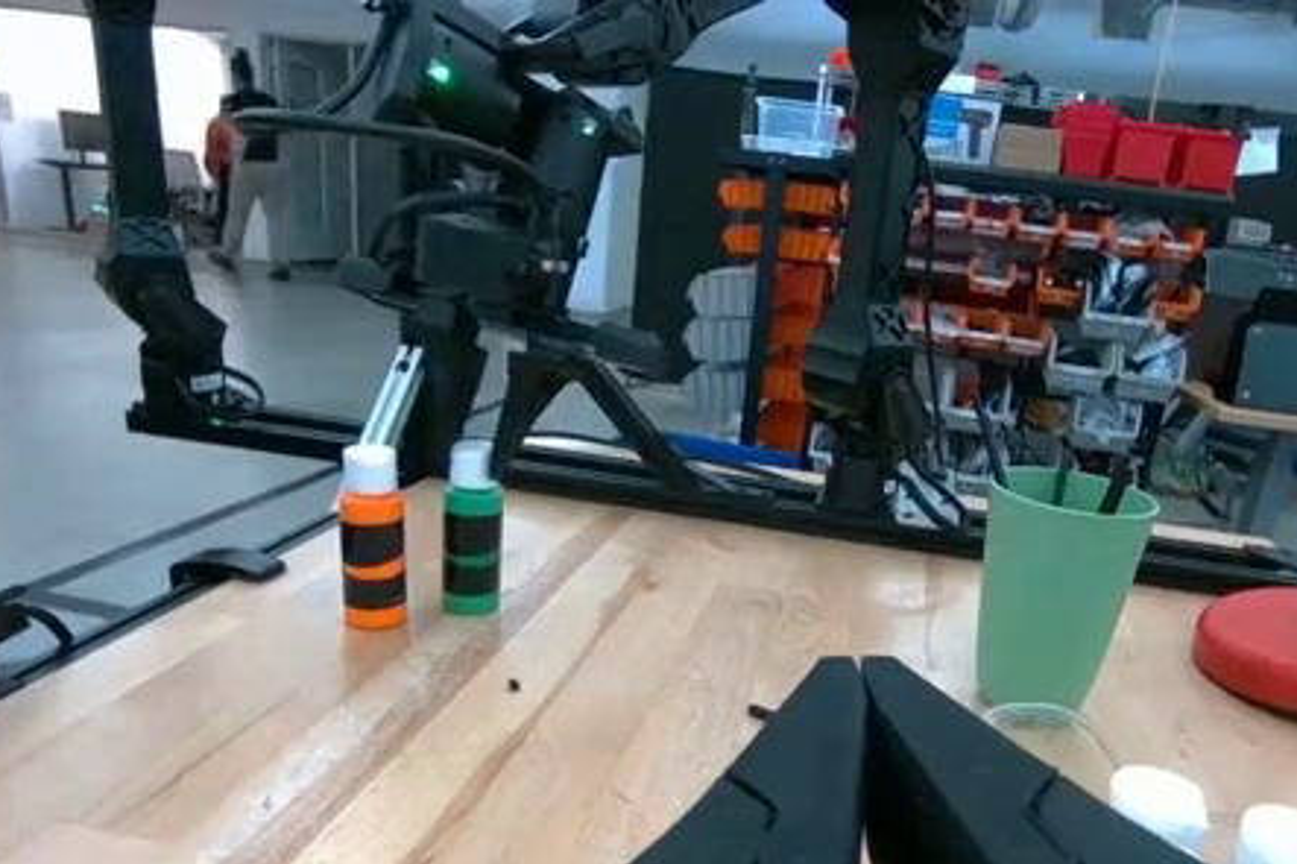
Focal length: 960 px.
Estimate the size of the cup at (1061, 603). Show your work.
Real size ≈ 12.7 cm
Endpoints: (1049, 705), (1077, 475)
Apparent size = √((1077 - 1049)² + (705 - 475)²) = 232 px
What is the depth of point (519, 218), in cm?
51.3
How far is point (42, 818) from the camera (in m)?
0.36
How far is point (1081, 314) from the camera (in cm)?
215.3
